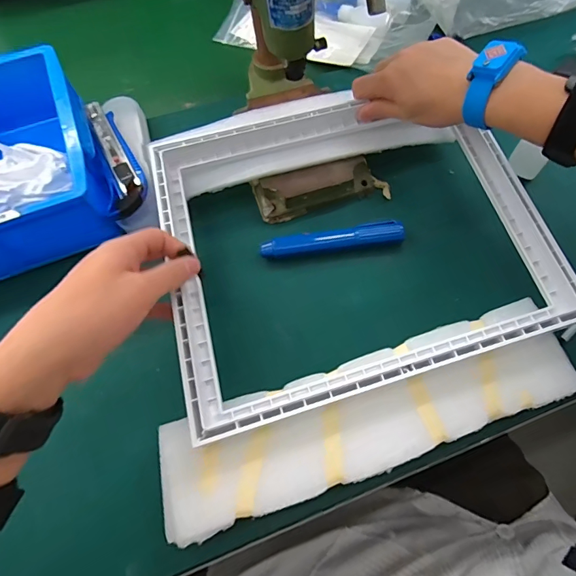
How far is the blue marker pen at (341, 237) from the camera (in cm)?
42.2
